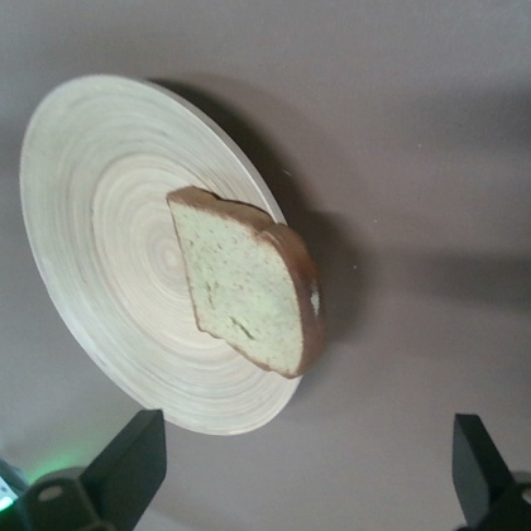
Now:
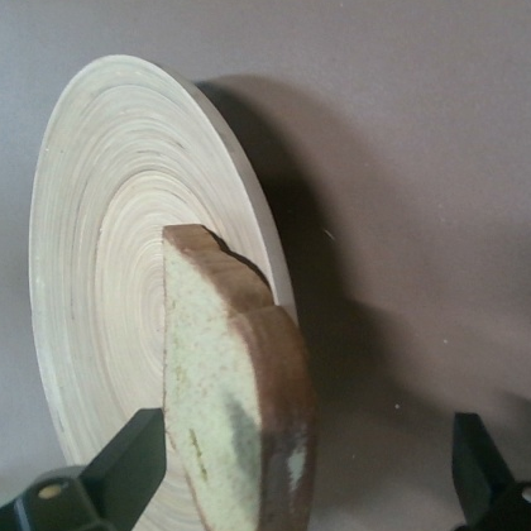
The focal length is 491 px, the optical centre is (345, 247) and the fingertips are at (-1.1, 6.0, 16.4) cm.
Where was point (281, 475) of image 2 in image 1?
[309, 308]
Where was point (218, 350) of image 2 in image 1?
[249, 257]
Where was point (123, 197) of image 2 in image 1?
[110, 178]
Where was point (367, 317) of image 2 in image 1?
[324, 219]
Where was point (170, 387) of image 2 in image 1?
[200, 300]
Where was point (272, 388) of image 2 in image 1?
[294, 264]
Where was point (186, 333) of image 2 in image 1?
[212, 257]
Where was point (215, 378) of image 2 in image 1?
[249, 275]
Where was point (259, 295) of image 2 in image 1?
[265, 220]
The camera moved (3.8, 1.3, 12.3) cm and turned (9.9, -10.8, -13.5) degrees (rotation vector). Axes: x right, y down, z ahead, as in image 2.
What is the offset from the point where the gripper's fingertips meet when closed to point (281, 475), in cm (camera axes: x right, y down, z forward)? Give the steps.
Match in image 1: (309, 308)
Lens distortion: small
With the camera's turn undone = (309, 308) rotated by (-9.9, 10.8, 13.5) degrees = (378, 397)
Shift in x = 378 − 281 = 97 px
Pixels from centre = 378 − 345 = 33 px
Depth = (focal length × move right − pixels from centre × move ahead) / shift = (491 × 3.8 − 33 × 12.3) / 97 = (1865.8 − 405.9) / 97 = 1459.9 / 97 = 15.1 cm
Right of the camera = (x − centre x) × depth / focal length = (281 − 345) × 15.1 / 491 = -2.0 cm
Down from the camera = (y − centre y) × depth / focal length = (475 − 247) × 15.1 / 491 = 7.0 cm
Offset = (right, down, depth) − fingertips = (-2.0, 7.0, 15.1) − (-1.1, 6.0, 16.4) = (-0.9, 1.0, -1.3) cm
If I closed now, would that point be between the fingertips? yes
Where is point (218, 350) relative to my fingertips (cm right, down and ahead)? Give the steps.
Match in image 1: (249, 257)
Lens distortion: small
With the camera's turn undone = (249, 257) rotated by (-9.9, 10.8, 13.5) degrees = (332, 330)
Shift in x = 332 − 218 = 114 px
Pixels from centre = 332 − 345 = -13 px
Depth = (focal length × move right − pixels from centre × move ahead) / shift = (491 × 3.8 − (-13) × 12.3) / 114 = (1865.8 − (-159.9)) / 114 = 2025.7 / 114 = 17.8 cm
Right of the camera = (x − centre x) × depth / focal length = (218 − 345) × 17.8 / 491 = -4.6 cm
Down from the camera = (y − centre y) × depth / focal length = (350 − 247) × 17.8 / 491 = 3.7 cm
Offset = (right, down, depth) − fingertips = (-4.6, 3.7, 17.8) − (-1.1, 6.0, 16.4) = (-3.5, -2.3, 1.4) cm
If I closed now, would that point be between the fingertips? no
